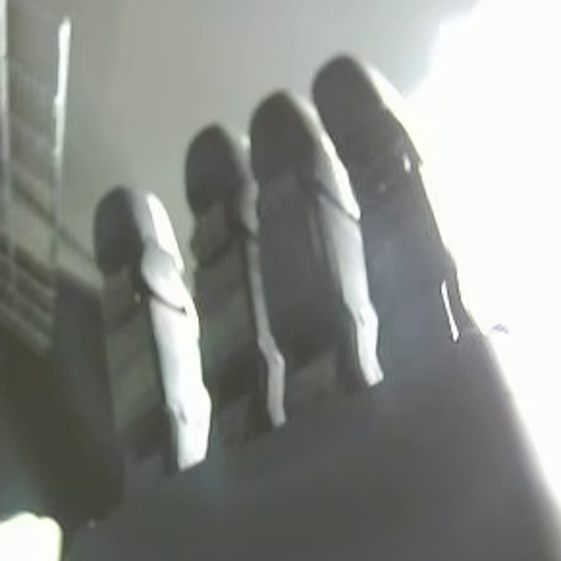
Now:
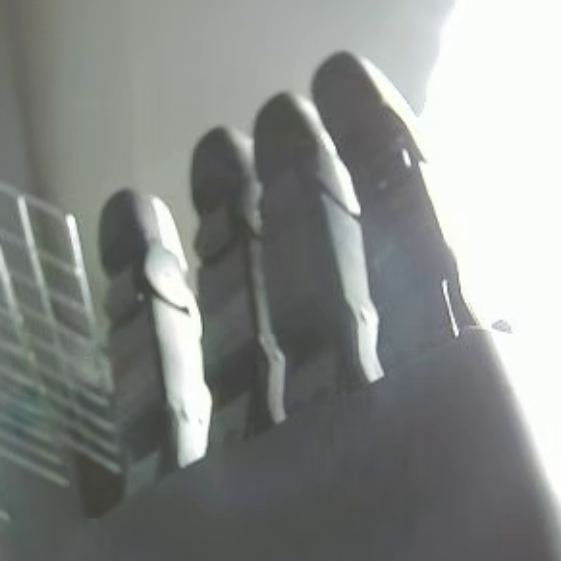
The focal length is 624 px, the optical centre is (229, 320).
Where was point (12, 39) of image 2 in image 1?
out of view
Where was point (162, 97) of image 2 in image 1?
out of view
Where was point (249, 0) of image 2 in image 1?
out of view
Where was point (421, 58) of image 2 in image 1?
out of view
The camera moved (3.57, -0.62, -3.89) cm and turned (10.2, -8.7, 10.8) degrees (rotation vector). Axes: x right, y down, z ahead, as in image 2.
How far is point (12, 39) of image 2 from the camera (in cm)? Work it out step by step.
Same point in image 1: out of view, so can't triangulate
Estimated depth ≈ 40.8 cm
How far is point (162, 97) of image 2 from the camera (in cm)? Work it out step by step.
Same point in image 1: out of view, so can't triangulate
Estimated depth ≈ 41.0 cm
